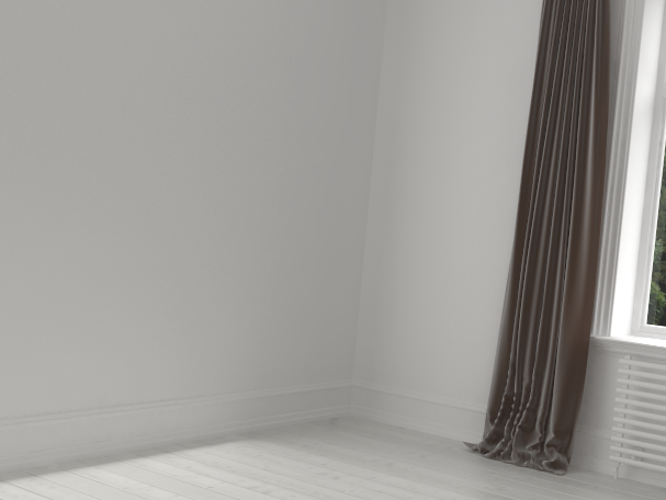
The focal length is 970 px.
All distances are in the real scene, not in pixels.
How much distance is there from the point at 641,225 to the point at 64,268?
9.59ft

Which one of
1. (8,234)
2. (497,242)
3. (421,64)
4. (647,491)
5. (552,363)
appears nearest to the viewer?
(8,234)

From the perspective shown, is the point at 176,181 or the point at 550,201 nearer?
the point at 176,181

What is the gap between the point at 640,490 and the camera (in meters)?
4.52

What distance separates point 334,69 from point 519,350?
6.03 feet

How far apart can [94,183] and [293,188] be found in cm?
132

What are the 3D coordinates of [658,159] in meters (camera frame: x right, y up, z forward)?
(1.70, 0.47, 5.07)

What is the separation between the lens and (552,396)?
490 cm

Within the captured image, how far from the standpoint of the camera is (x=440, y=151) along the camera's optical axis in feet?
18.0

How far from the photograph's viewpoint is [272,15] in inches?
196

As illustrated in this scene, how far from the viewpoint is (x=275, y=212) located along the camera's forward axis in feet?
16.8

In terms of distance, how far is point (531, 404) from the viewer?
494 centimetres

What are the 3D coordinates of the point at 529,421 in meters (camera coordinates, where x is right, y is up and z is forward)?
(1.00, -0.88, 4.93)

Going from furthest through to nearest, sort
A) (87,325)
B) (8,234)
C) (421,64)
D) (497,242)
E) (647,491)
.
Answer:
(421,64) → (497,242) → (647,491) → (87,325) → (8,234)

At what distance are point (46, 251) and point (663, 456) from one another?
116 inches

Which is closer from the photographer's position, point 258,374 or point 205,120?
point 205,120

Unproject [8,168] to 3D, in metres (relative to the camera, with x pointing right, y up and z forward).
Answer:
(-1.27, 0.32, 3.83)

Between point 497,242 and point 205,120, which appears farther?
point 497,242

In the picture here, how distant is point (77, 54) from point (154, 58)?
1.37ft

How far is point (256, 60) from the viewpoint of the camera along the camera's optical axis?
490 cm

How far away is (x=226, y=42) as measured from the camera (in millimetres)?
4727

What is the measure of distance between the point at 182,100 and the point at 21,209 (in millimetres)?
994

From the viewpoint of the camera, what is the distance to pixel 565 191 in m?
4.87
